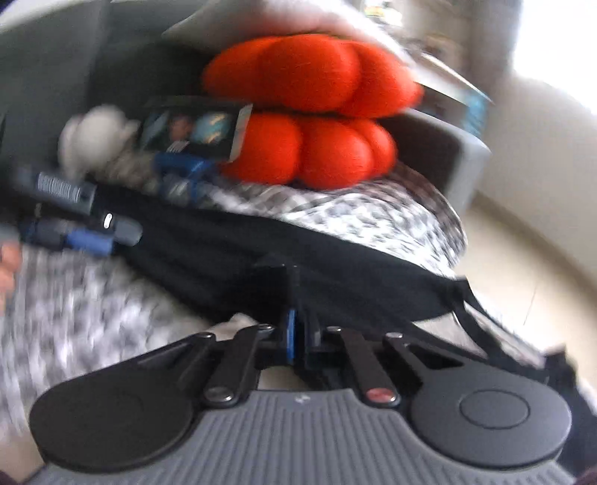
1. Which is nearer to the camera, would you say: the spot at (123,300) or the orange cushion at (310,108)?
The spot at (123,300)
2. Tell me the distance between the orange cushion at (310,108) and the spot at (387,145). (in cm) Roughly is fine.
~15 centimetres
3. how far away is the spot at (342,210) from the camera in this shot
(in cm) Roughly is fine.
~35 centimetres
